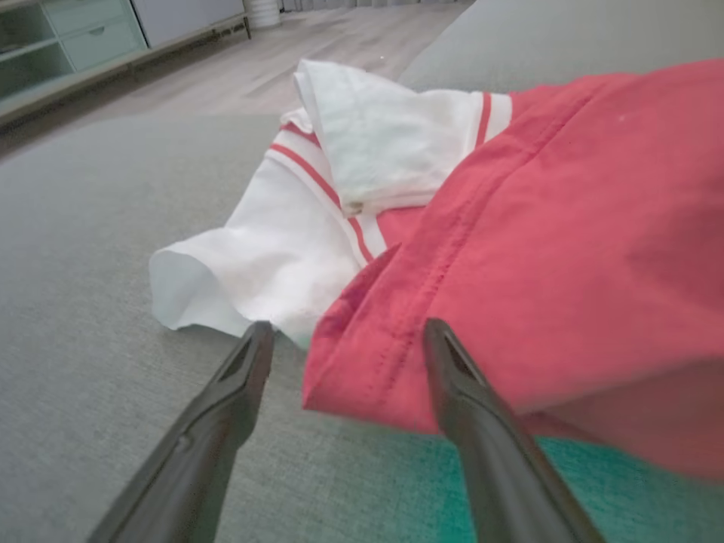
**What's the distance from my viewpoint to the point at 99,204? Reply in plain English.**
The point at 99,204 appears at a camera distance of 0.260 m.

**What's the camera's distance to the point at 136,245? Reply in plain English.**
From the viewpoint of this photo, the point at 136,245 is 0.215 m away.

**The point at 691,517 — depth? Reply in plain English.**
The distance from the camera to the point at 691,517 is 0.096 m.

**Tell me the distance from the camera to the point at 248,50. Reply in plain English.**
The camera sees the point at 248,50 at a depth of 2.490 m.

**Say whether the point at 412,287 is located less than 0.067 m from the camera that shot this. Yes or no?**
no

